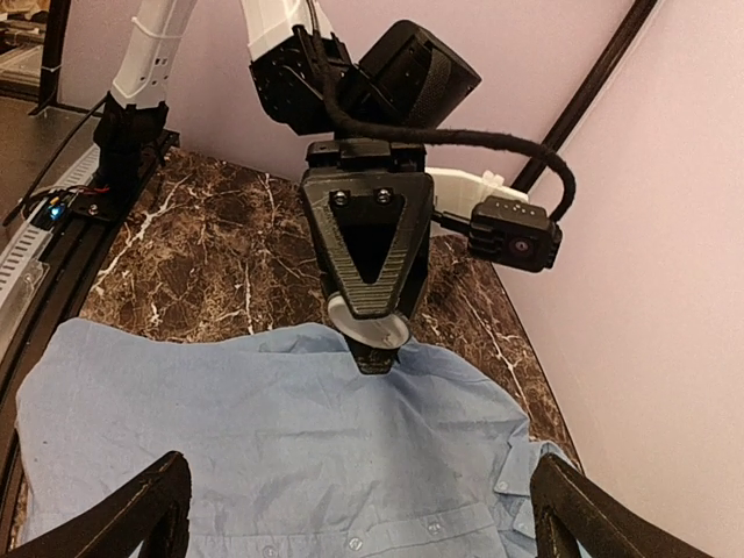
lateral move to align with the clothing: Left 3.7 cm
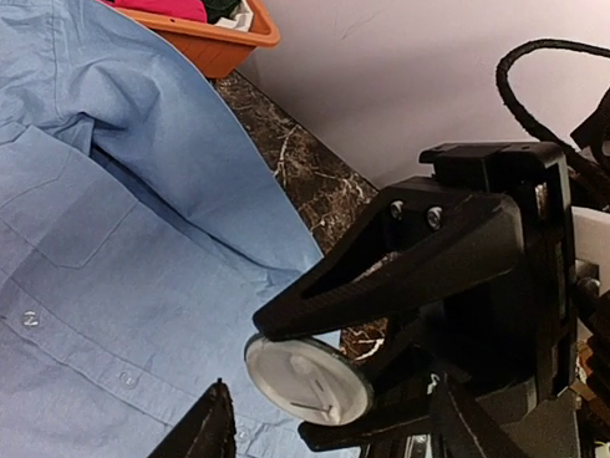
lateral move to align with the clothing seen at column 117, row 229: Left 17.1 cm
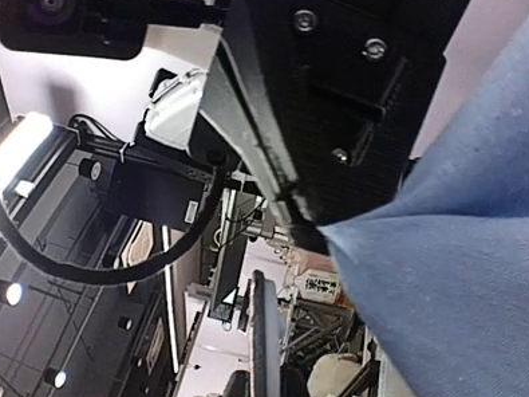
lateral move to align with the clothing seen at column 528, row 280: Right 3.6 cm
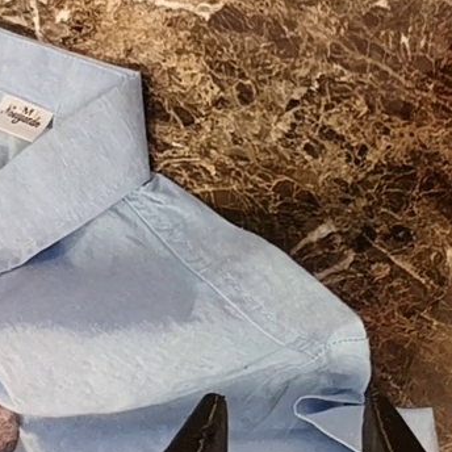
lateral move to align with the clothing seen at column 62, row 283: Left 10.0 cm
